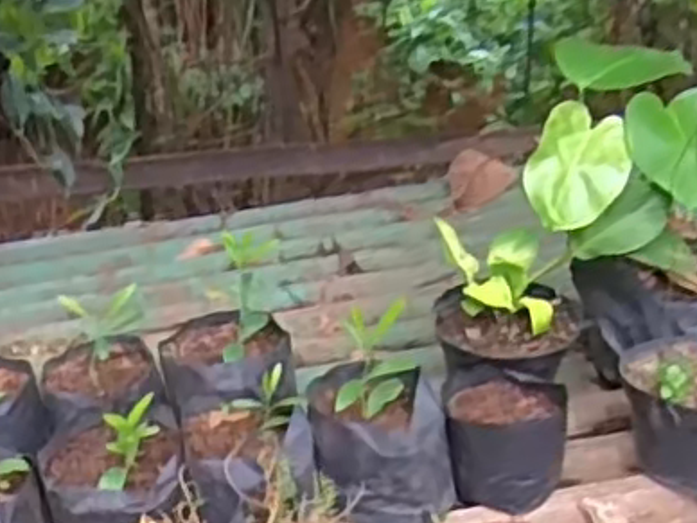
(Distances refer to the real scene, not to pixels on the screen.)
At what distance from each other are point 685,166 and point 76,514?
0.734 meters

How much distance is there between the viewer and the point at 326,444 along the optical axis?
1.073 metres

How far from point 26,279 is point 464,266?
826mm

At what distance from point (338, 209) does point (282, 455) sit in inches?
33.25

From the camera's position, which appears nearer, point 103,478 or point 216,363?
point 103,478

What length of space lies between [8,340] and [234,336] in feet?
1.560

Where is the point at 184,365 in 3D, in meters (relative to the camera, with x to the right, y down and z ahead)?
(-0.187, 0.119, 1.159)

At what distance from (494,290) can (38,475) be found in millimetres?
540

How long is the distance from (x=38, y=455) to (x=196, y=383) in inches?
7.61

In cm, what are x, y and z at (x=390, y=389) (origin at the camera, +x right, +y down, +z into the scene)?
(4.4, 13.9, 112.8)

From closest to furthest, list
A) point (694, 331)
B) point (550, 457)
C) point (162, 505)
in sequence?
point (162, 505) → point (550, 457) → point (694, 331)

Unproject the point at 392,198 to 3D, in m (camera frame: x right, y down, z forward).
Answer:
(0.072, -0.108, 1.843)

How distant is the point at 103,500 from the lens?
39.41 inches

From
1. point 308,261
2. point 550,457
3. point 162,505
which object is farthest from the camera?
point 308,261

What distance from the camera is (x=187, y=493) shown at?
102.0 centimetres

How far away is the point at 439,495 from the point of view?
109.1cm

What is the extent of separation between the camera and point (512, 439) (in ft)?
3.664

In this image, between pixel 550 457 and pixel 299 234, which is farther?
pixel 299 234

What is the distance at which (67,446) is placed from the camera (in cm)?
105.3

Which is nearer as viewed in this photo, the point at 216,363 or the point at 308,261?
the point at 216,363

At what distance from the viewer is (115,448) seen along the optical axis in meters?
1.041

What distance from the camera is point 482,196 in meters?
1.841

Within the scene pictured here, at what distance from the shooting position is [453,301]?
1.279 m
